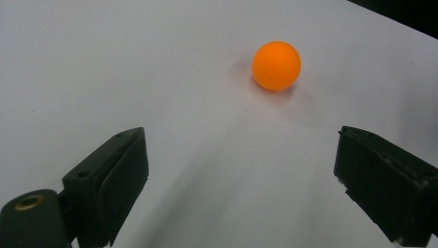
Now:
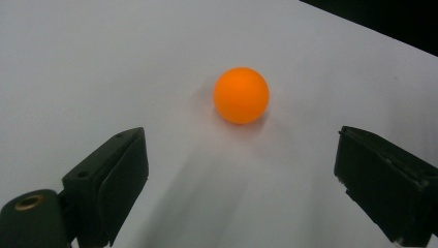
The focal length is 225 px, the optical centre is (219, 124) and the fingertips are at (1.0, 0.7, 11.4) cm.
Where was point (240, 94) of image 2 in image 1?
[277, 63]
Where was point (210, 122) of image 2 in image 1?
[246, 88]
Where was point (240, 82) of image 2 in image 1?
[276, 54]
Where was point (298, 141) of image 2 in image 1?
[322, 109]
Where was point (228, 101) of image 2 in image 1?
[265, 70]
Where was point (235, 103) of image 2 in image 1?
[272, 71]
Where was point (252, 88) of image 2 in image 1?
[287, 59]
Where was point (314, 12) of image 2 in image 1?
[340, 2]
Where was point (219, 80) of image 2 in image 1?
[259, 51]
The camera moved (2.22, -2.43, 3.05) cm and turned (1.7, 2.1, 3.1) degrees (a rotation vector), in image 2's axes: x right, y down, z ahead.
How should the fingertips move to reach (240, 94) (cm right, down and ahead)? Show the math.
Match in image 1: (277, 63)
Lens distortion: small
Without the rotation = (277, 63) rotated by (-1.7, -2.1, -3.1) degrees = (265, 68)
Parallax in y = 68 - 94 = -26 px
Pixels from centre = 68 - 124 = -56 px
Depth = (focal length · move down - pixels from centre · move ahead) / parallax = (225 · (-2.43) - (-56) · 3.05) / (-26) = (-546.75 - (-170.8)) / (-26) = -375.95 / (-26) = 14.5 cm
Right of the camera = (x - centre x) · depth / focal length = (240 - 219) · 14.5 / 225 = 1.4 cm
Down from the camera = (y - centre y) · depth / focal length = (94 - 124) · 14.5 / 225 = -1.9 cm
From the fingertips = (right, down, depth) - fingertips = (1.4, -1.9, 14.5) - (1.0, 0.7, 11.4) = (0.4, -2.6, 3.1) cm
Between the fingers? no
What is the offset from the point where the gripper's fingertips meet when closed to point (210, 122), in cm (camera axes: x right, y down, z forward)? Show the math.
Match in image 1: (246, 88)
Lens distortion: small
Without the rotation = (246, 88) rotated by (-1.7, -2.1, -3.1) degrees = (236, 94)
Parallax in y = 94 - 122 = -28 px
Pixels from centre = 94 - 124 = -30 px
Depth = (focal length · move down - pixels from centre · move ahead) / parallax = (225 · (-2.43) - (-30) · 3.05) / (-28) = (-546.75 - (-91.5)) / (-28) = -455.25 / (-28) = 16.3 cm
Right of the camera = (x - centre x) · depth / focal length = (210 - 219) · 16.3 / 225 = -0.7 cm
Down from the camera = (y - centre y) · depth / focal length = (122 - 124) · 16.3 / 225 = -0.1 cm
From the fingertips = (right, down, depth) - fingertips = (-0.7, -0.1, 16.3) - (1.0, 0.7, 11.4) = (-1.7, -0.8, 4.9) cm
Between the fingers? no
